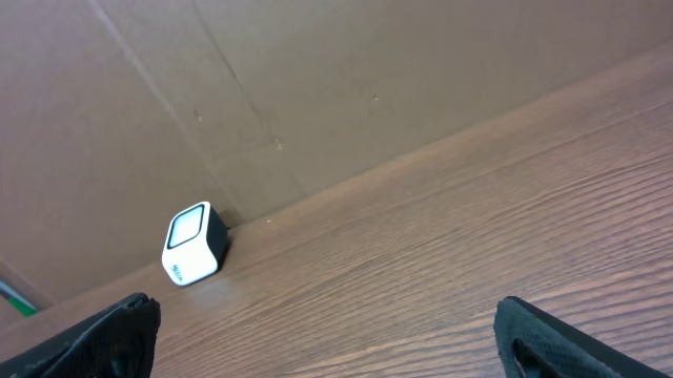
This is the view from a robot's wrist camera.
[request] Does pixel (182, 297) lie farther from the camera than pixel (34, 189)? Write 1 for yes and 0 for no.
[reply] 0
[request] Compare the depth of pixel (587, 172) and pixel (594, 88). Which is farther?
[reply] Pixel (594, 88) is further away.
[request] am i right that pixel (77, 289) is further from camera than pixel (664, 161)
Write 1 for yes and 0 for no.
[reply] 1
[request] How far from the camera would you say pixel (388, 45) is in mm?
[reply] It's roughly 542 millimeters from the lens.
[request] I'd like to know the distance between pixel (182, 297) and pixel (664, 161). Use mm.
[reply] Straight line: 649 millimeters.
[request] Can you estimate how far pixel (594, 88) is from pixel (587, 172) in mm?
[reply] Somewhere around 226 millimeters.
